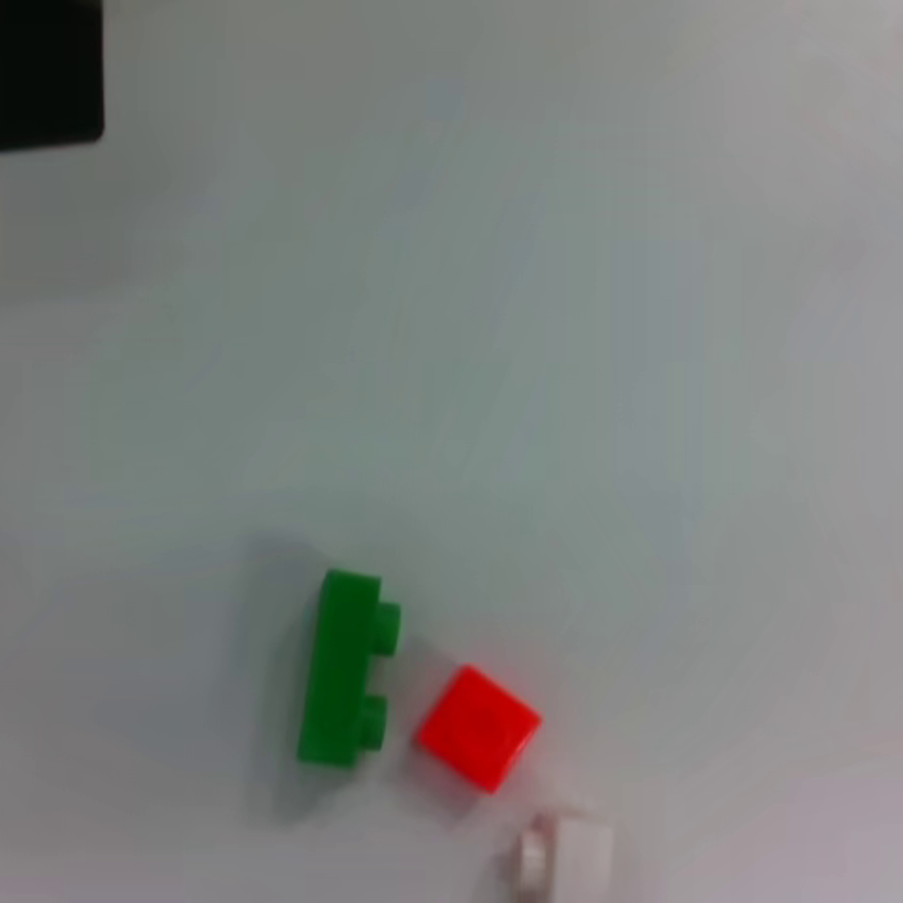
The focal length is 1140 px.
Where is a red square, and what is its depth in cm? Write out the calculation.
Pixel: (478, 728)
Endpoints: (439, 703), (519, 756)
Size in the image = sqrt((519 - 439)^2 + (756 - 703)^2) = 96 px
Physical size ≈ 1.5 cm
Depth = focal length * physical size / size in the image = 1140 * 1.5 / 96 = 17.8 cm
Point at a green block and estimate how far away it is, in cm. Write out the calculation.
Pixel: (356, 625)
Endpoints: (337, 766), (365, 577)
Size in the image = sqrt((365 - 337)^2 + (766 - 577)^2) = 191 px
Physical size ≈ 3.1 cm
Depth = focal length * physical size / size in the image = 1140 * 3.1 / 191 = 18.5 cm
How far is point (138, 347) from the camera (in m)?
0.214
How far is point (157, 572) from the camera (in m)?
0.206
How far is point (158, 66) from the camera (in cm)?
22.4
